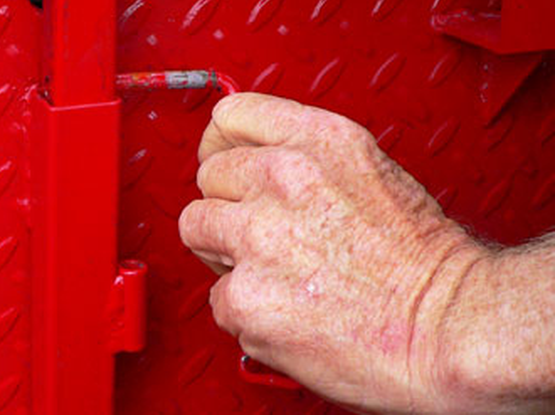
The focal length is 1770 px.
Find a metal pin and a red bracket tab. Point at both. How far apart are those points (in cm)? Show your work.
Metal pin: at (175, 81), depth ≈ 118.2 cm
Red bracket tab: at (128, 308), depth ≈ 118.7 cm
Gap in the image plane ≈ 15.5 cm
Depth gap = 118.7 − 118.2 = 0.5 cm
Distance = √(gap in the image plane² + depth gap²) = √(15.5² + 0.5²) = 15.5 cm
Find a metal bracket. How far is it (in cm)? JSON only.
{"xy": [512, 26], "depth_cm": 122.9}
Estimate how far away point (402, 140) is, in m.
1.299
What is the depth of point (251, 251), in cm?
106.4
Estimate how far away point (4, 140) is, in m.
1.190
